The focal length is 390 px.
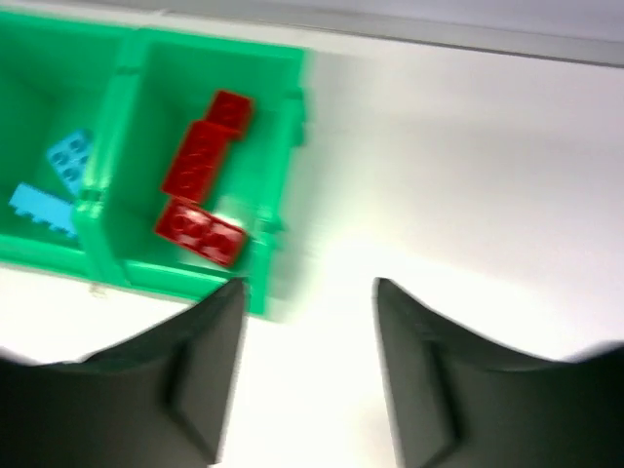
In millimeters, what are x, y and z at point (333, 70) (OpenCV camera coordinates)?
(22, -142, 335)

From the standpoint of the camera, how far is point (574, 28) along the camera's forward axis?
322mm

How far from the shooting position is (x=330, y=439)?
282 mm

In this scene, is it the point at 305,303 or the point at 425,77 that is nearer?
the point at 305,303

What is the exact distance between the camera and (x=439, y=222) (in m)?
0.305

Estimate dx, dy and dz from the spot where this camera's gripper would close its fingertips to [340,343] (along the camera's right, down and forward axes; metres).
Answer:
(0.024, 0.064, 0.144)

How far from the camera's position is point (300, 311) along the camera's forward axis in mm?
300

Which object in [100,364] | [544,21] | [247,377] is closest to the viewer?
[100,364]

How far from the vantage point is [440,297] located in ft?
0.967

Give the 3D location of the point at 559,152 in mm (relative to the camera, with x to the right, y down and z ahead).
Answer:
(204, -65, 309)

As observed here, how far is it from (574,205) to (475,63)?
0.143m

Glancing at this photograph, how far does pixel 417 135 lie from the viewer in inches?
12.58

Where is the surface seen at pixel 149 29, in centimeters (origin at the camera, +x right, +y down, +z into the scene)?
(-11.1, -14.1, 26.5)

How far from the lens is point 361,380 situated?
288 mm

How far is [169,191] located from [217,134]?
60mm

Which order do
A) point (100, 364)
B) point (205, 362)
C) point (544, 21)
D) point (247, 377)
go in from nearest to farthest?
point (100, 364) < point (205, 362) < point (247, 377) < point (544, 21)

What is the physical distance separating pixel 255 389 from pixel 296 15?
0.327 m

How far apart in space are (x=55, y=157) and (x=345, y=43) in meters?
0.258

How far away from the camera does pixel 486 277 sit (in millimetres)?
295

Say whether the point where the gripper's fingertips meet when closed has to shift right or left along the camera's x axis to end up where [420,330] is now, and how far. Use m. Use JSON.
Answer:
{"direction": "right", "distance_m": 0.027}

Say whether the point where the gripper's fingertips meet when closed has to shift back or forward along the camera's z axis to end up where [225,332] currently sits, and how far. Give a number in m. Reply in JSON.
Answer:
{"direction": "back", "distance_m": 0.022}

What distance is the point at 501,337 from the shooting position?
0.939 ft

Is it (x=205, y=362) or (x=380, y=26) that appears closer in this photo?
(x=205, y=362)

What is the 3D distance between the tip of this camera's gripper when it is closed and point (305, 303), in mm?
156

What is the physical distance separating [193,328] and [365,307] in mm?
218

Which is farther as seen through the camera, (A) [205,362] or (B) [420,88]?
(B) [420,88]

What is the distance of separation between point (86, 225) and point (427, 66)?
0.295 m
